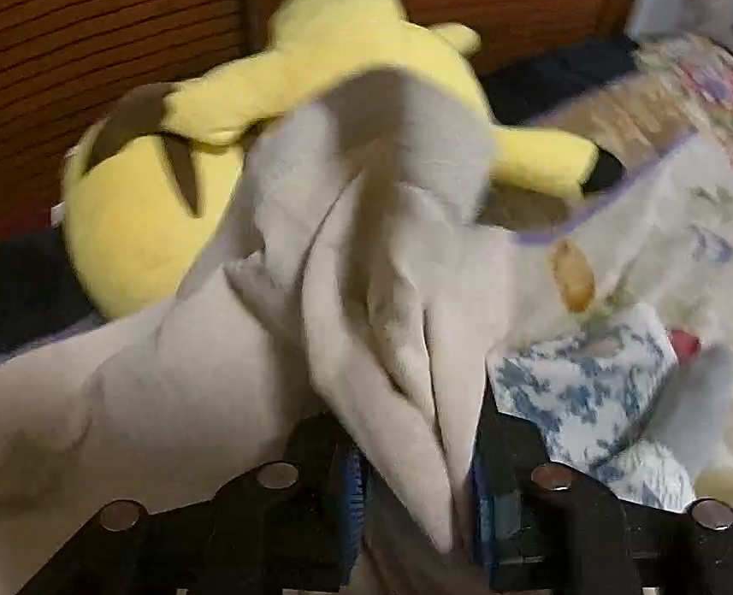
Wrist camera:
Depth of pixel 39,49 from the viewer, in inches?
22.0 in.
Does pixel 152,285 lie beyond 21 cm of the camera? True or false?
True.
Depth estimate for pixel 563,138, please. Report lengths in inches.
21.6 in.
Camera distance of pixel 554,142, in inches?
21.4 in.
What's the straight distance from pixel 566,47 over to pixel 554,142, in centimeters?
46.2 cm.
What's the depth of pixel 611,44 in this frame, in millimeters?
902 mm.
